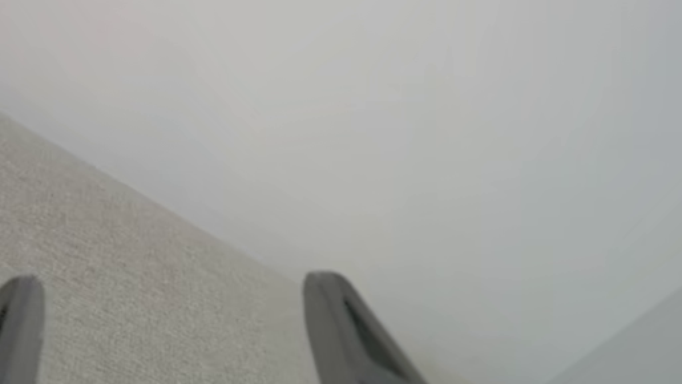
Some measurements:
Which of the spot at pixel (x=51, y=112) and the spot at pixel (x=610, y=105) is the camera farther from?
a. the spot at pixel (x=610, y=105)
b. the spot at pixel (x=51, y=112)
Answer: a. the spot at pixel (x=610, y=105)
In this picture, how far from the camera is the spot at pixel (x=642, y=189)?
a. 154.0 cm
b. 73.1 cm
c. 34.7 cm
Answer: b. 73.1 cm
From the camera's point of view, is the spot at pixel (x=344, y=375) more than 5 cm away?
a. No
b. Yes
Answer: b. Yes
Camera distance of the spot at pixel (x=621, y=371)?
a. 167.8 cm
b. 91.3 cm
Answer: b. 91.3 cm
